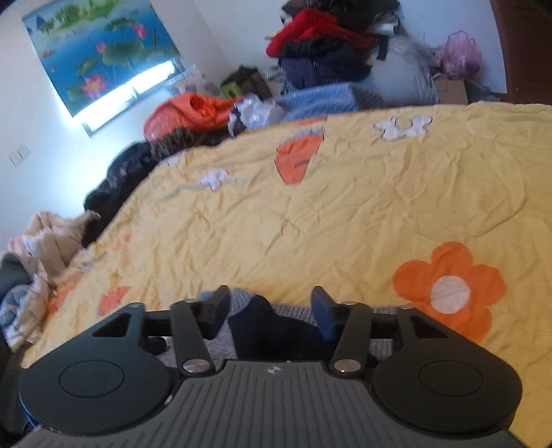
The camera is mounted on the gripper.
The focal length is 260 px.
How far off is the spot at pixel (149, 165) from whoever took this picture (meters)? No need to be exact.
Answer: 0.73
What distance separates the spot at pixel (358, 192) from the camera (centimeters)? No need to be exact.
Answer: 29
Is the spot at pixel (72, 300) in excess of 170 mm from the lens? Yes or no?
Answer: yes
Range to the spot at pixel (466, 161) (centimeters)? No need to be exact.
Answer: 23
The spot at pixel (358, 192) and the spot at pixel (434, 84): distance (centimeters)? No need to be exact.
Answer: 152
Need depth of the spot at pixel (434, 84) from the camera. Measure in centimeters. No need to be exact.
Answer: 116
